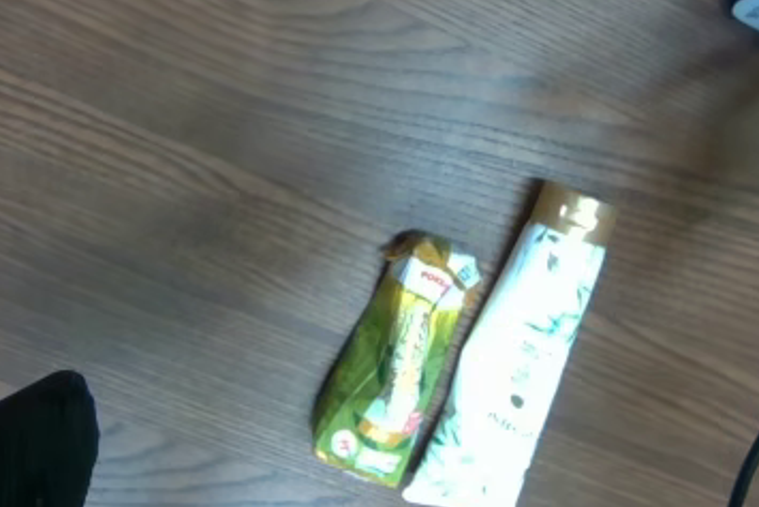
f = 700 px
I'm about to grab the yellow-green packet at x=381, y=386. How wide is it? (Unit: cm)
I'd estimate 5.4 centimetres.
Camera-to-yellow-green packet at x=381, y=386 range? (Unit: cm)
Estimated at 37.8 centimetres.
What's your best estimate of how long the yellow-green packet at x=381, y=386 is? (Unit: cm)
It measures roughly 13.6 centimetres.
